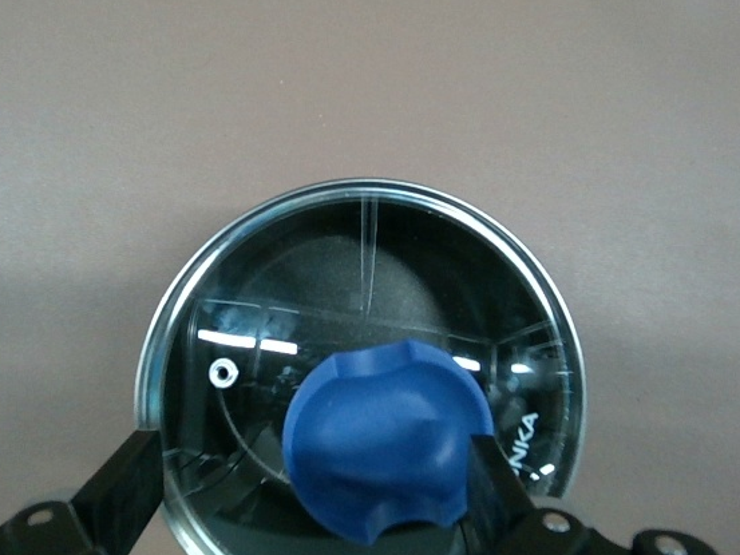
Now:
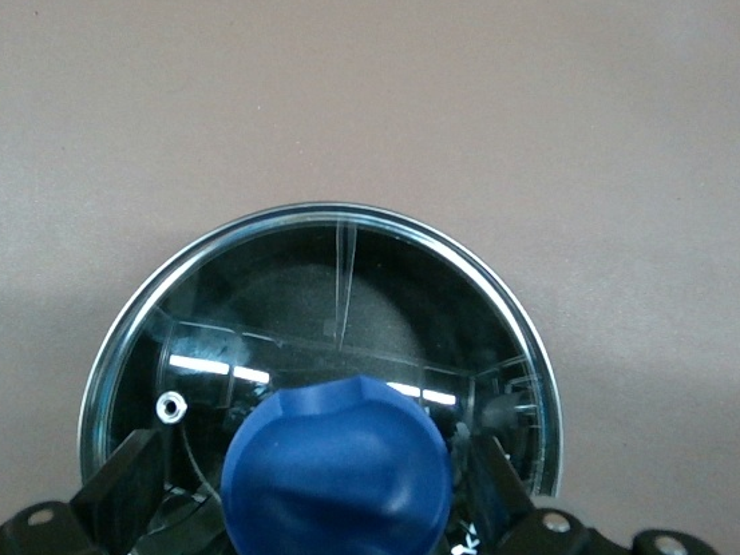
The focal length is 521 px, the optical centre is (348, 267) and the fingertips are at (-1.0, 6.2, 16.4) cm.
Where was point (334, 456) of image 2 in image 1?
[384, 413]
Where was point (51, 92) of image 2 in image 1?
[77, 72]
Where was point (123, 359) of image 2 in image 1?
[174, 329]
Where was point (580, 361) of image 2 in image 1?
[596, 322]
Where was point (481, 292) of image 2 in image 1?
[506, 261]
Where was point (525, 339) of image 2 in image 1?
[550, 305]
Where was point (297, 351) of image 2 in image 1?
[326, 323]
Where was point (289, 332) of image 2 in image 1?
[317, 304]
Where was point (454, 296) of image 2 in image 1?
[477, 264]
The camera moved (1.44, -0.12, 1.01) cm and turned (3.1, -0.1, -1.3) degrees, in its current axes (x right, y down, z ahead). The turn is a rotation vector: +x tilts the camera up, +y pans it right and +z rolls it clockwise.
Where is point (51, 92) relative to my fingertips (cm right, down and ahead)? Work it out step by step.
Match in image 1: (77, 72)
Lens distortion: small
Corrected for the turn = (77, 72) rotated by (-3.1, 0.1, 1.3) degrees = (87, 98)
Shift in x = 87 - 51 = 36 px
Pixels from centre = 87 - 348 = -261 px
Depth = (focal length * move right - pixels from centre * move ahead) / shift = (521 * 1.44 - (-261) * 1.01) / 36 = (750.24 - (-263.61)) / 36 = 1013.85 / 36 = 28.2 cm
Right of the camera: about -16.3 cm
Down from the camera: about -9.6 cm
From the fingertips = (right, down, depth) - fingertips = (-16.3, -9.6, 28.2) - (-1.0, 6.2, 16.4) = (-15.3, -15.8, 11.8) cm
Is that point where the fingertips would close? no
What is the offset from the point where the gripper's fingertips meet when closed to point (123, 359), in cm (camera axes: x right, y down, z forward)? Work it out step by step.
Match in image 1: (174, 329)
Lens distortion: small
Corrected for the turn = (174, 329) rotated by (-3.1, 0.1, 1.3) degrees = (172, 354)
Shift in x = 172 - 123 = 49 px
Pixels from centre = 172 - 348 = -176 px
Depth = (focal length * move right - pixels from centre * move ahead) / shift = (521 * 1.44 - (-176) * 1.01) / 49 = (750.24 - (-177.76)) / 49 = 928 / 49 = 18.9 cm
Right of the camera = (x - centre x) * depth / focal length = (123 - 348) * 18.9 / 521 = -8.2 cm
Down from the camera = (y - centre y) * depth / focal length = (359 - 267) * 18.9 / 521 = 3.3 cm
From the fingertips = (right, down, depth) - fingertips = (-8.2, 3.3, 18.9) - (-1.0, 6.2, 16.4) = (-7.2, -2.9, 2.5) cm
Is that point where the fingertips would close? no
